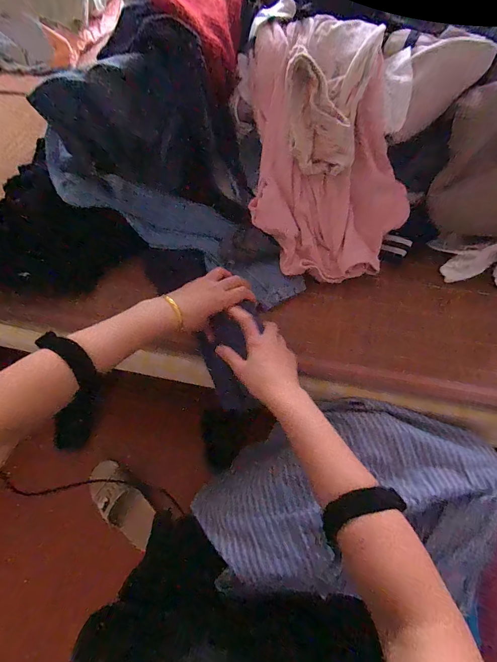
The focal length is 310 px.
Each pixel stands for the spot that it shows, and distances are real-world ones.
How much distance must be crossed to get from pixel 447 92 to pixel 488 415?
48.4cm

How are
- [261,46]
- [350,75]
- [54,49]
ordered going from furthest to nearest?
1. [54,49]
2. [261,46]
3. [350,75]

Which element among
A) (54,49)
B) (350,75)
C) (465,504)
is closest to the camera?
(465,504)

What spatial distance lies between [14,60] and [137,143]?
3.225 ft

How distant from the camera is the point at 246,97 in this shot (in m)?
0.562

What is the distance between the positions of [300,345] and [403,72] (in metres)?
0.438

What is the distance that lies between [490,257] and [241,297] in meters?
0.424

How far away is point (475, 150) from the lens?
500 millimetres

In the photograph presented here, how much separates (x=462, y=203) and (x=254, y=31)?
45.7 centimetres

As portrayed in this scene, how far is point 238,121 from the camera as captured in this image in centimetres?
57.0

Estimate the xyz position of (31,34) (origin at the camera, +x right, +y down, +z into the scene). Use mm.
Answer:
(-720, -983, 1043)

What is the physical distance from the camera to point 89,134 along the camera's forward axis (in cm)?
52.4

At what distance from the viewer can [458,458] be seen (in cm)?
41.3

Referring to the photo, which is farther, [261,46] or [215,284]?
[261,46]

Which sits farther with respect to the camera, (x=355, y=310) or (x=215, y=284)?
(x=355, y=310)

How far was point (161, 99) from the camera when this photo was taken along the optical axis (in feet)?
1.712

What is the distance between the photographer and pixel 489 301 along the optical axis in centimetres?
51.9

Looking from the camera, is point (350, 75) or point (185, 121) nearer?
point (350, 75)

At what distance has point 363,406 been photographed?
466 mm

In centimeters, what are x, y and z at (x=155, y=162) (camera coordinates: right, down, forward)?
(-16.7, -30.3, 56.5)

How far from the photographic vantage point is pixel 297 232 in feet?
1.769

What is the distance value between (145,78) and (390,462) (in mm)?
684

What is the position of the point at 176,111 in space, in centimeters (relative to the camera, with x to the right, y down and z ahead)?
(-12.2, -37.2, 53.2)
